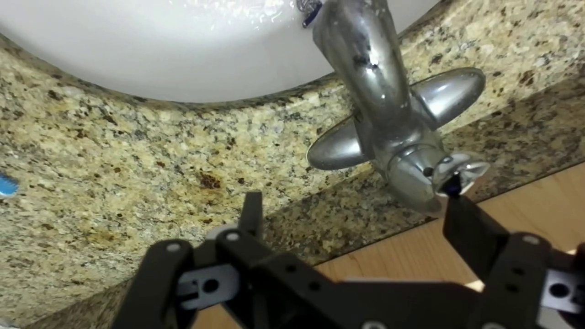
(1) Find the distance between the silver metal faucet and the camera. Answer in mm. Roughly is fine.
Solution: 218 mm
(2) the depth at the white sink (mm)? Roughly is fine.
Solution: 311 mm
